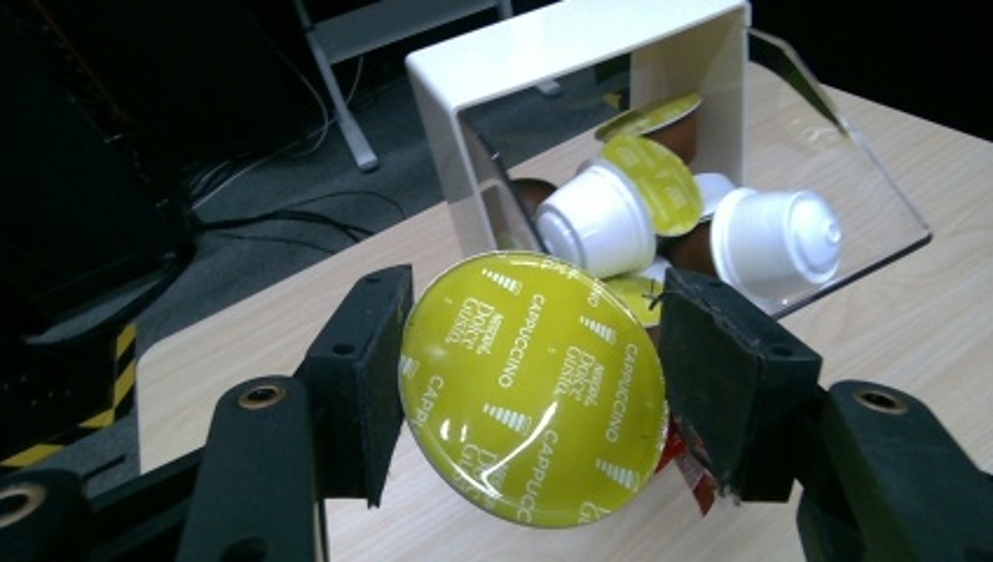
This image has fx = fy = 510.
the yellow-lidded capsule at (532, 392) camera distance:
9 centimeters.
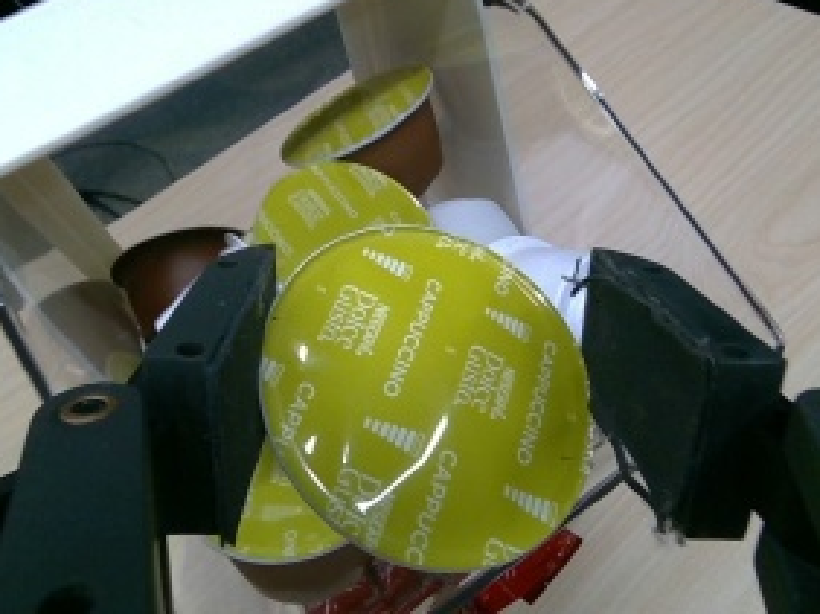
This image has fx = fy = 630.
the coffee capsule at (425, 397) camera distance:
9 centimeters.
